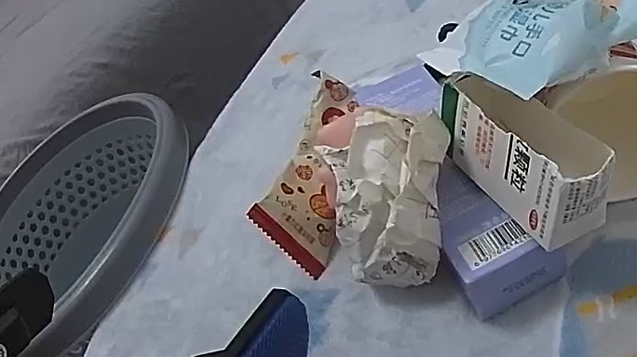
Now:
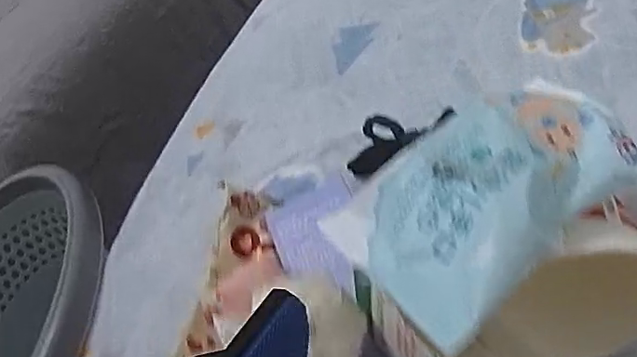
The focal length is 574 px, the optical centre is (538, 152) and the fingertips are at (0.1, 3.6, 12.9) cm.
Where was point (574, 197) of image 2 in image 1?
[616, 31]
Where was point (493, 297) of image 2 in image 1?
[560, 71]
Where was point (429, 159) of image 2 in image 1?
out of view
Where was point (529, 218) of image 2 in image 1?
[585, 28]
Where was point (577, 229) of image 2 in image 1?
[619, 58]
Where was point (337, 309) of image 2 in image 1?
[425, 128]
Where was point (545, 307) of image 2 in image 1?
[594, 120]
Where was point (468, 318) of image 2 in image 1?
[542, 81]
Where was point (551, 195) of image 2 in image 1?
[600, 24]
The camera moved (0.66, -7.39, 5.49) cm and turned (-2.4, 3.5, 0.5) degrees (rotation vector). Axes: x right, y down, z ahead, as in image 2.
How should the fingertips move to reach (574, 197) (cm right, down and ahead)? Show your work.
Same point in image 1: (616, 31)
Lens distortion: small
Without the rotation = (616, 31) rotated by (2.4, -3.5, -0.5) degrees = (580, 6)
Disparity in y = 6 - 197 = -191 px
Pixels from centre = 6 - 152 = -146 px
Depth = (focal length * move down - pixels from centre * move ahead) / disparity = (574 * (-7.39) - (-146) * 5.49) / (-191) = (-4241.86 - (-801.54)) / (-191) = -3440.32 / (-191) = 18.0 cm
Right of the camera = (x - centre x) * depth / focal length = (574 - 538) * 18.0 / 574 = 1.1 cm
Down from the camera = (y - centre y) * depth / focal length = (197 - 152) * 18.0 / 574 = 1.4 cm
From the fingertips = (right, down, depth) - fingertips = (1.1, 1.4, 18.0) - (0.1, 3.6, 12.9) = (1.0, -2.2, 5.1) cm
Would the fingertips close on that exact spot? no
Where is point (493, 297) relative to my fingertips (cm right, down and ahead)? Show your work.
Same point in image 1: (560, 71)
Lens distortion: small
Without the rotation = (560, 71) rotated by (2.4, -3.5, -0.5) degrees = (524, 46)
Disparity in y = 46 - 297 = -251 px
Pixels from centre = 46 - 152 = -106 px
Depth = (focal length * move down - pixels from centre * move ahead) / disparity = (574 * (-7.39) - (-106) * 5.49) / (-251) = (-4241.86 - (-581.94)) / (-251) = -3659.92 / (-251) = 14.6 cm
Right of the camera = (x - centre x) * depth / focal length = (493 - 538) * 14.6 / 574 = -1.1 cm
Down from the camera = (y - centre y) * depth / focal length = (297 - 152) * 14.6 / 574 = 3.7 cm
From the fingertips = (right, down, depth) - fingertips = (-1.1, 3.7, 14.6) - (0.1, 3.6, 12.9) = (-1.2, 0.1, 1.7) cm
Would the fingertips close on that exact spot? no
